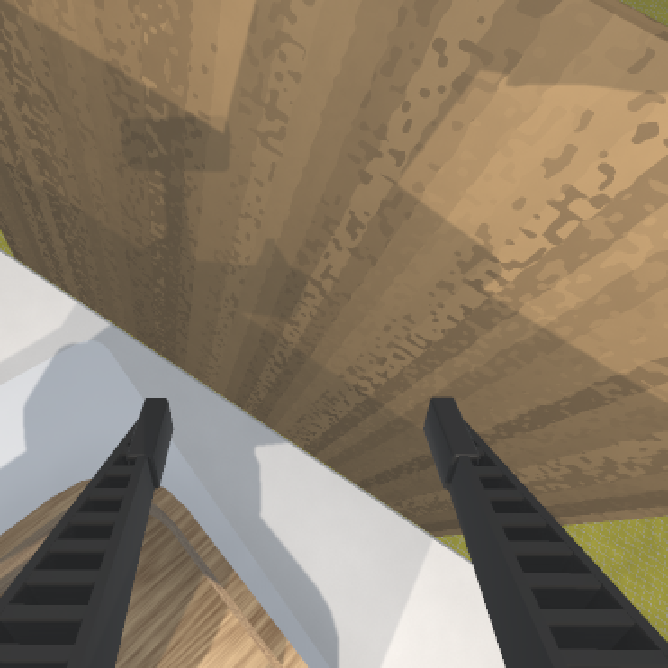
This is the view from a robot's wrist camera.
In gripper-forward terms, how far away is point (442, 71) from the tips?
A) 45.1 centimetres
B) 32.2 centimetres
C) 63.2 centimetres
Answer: B) 32.2 centimetres
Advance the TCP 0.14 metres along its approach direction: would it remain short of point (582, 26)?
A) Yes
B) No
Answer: A) Yes
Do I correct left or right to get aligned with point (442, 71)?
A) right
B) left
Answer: A) right
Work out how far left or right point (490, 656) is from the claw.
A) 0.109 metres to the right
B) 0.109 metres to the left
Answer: A) 0.109 metres to the right
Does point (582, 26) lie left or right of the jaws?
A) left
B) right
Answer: B) right
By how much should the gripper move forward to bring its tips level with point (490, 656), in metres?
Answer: 0.013 metres
